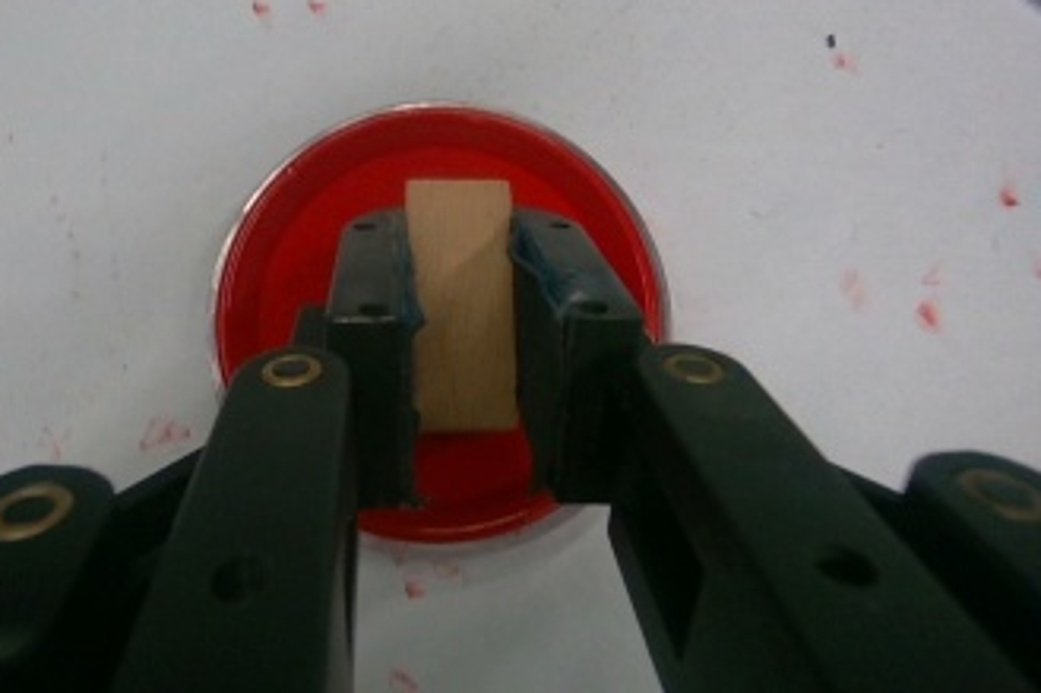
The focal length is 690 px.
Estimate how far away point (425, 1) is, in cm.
14.5
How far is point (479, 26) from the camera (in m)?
0.143
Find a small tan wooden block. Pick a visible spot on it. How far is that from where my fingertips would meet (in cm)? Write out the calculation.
Where the fingertips would meet: at (451, 284), depth ≈ 10.8 cm
Small tan wooden block: at (460, 210), depth ≈ 10.5 cm
Forward = object depth - fingertip depth = 10.5 - 10.8 = -0.3 cm
Right of the fingertips ≈ 0.1 cm
Down from the fingertips ≈ -1.1 cm
Straight-line distance = √(forward² + right² + down²) = √((-0.3)² + 0.1² + (-1.1)²) = 1.1 cm
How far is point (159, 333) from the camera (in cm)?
13.3
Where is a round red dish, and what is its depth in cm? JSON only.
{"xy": [340, 181], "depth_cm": 12.5}
